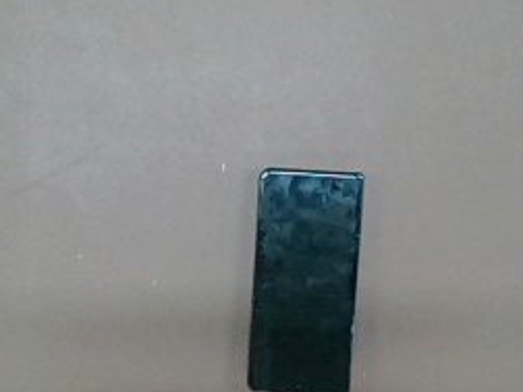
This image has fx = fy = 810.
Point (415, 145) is 0.0 cm above the work surface.
